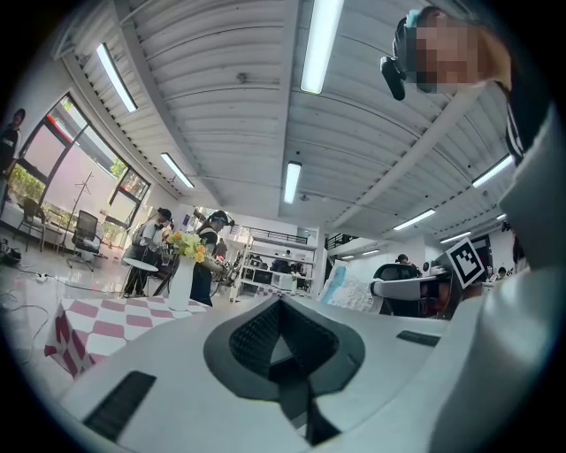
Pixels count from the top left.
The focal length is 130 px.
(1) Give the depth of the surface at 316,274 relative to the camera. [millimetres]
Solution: Depth: 3614mm.
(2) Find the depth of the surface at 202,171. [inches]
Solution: It's roughly 115.0in from the lens.
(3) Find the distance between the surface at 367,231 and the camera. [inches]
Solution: It's 168.1in away.
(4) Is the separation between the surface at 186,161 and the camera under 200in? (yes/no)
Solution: Yes.
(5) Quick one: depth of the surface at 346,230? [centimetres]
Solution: Approximately 422.9cm.
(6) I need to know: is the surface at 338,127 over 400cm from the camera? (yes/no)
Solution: No.
